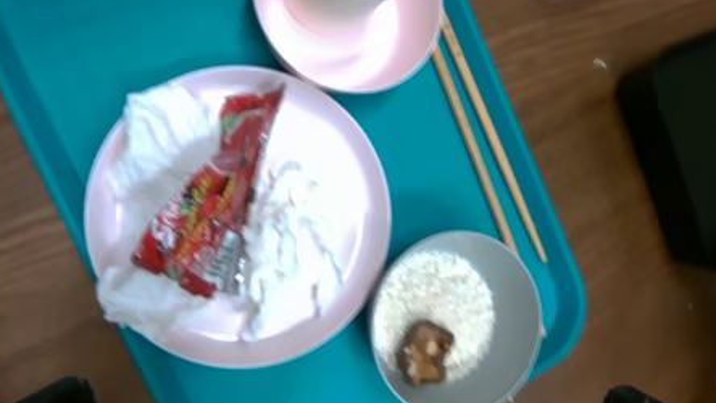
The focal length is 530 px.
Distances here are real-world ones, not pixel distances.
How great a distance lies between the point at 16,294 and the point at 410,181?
26.2 cm

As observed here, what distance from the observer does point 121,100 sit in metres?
0.327

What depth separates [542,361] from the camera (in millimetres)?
387

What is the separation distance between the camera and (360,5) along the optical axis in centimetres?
29.4

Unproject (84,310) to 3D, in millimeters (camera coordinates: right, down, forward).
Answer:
(-169, 67, 316)

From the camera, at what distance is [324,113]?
343 millimetres

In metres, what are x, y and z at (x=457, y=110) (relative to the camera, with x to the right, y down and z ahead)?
(0.072, -0.066, 0.387)

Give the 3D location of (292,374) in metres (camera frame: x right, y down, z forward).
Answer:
(-0.044, 0.117, 0.347)

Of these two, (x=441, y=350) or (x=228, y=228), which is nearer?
(x=228, y=228)

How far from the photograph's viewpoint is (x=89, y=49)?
0.323 metres

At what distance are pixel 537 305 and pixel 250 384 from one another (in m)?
0.198

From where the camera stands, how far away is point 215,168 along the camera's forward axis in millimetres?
300

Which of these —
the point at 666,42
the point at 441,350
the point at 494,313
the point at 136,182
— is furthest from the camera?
the point at 666,42

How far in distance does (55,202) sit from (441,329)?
0.826 feet

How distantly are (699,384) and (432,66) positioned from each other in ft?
1.167

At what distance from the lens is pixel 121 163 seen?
30.3 cm

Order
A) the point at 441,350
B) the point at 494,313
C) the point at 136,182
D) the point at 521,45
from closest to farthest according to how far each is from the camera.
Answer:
the point at 136,182
the point at 441,350
the point at 494,313
the point at 521,45

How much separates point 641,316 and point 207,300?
0.349m

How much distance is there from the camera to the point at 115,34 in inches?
12.90

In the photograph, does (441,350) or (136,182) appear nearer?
(136,182)

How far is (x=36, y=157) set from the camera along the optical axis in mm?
299

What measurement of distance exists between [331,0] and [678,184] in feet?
0.992

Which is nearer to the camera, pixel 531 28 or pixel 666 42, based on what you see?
pixel 531 28
